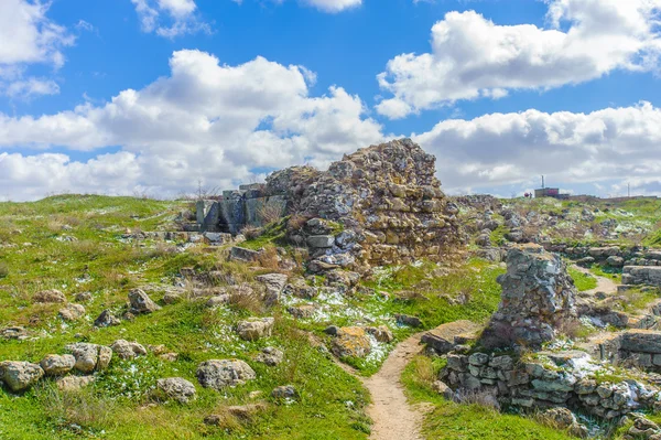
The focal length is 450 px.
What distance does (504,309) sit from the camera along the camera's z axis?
9484mm

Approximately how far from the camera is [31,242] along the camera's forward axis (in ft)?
56.6

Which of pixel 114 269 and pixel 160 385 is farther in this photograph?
pixel 114 269

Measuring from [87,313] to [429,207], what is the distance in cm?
1428

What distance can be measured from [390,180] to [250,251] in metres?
7.58

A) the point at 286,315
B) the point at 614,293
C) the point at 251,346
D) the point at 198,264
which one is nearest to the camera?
the point at 251,346

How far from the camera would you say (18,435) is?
5.16 metres

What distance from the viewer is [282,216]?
19578 mm

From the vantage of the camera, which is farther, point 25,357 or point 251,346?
point 251,346

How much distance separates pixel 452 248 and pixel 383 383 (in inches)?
487

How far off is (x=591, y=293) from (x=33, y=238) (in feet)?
70.8

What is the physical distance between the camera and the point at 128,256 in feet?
50.3

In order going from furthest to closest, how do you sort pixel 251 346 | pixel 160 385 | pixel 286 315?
pixel 286 315, pixel 251 346, pixel 160 385

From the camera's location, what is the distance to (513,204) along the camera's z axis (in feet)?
158

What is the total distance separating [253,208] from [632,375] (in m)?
17.4

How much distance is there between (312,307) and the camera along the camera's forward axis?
12.0 metres

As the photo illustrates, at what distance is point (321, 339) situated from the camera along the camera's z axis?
1035 cm

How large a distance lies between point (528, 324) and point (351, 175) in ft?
34.2

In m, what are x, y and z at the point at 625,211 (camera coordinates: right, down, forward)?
(30.27, -0.91, 46.28)

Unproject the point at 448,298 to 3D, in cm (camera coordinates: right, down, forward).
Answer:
(370, 245, 1409)

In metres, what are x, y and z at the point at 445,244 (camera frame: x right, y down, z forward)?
(5.22, 1.10, 20.44)

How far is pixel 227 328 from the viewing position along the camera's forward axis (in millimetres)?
9297

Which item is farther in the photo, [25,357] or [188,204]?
[188,204]
